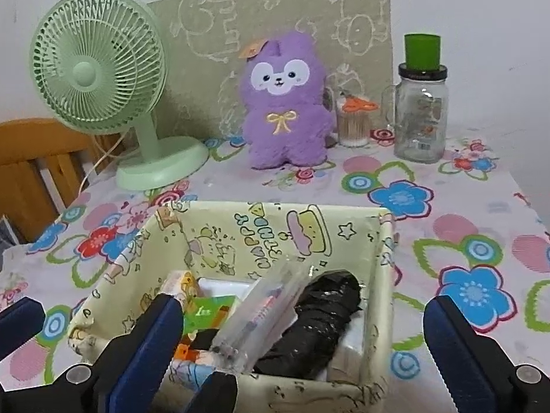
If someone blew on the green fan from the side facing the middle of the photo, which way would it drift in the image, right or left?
left
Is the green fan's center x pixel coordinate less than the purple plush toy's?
yes
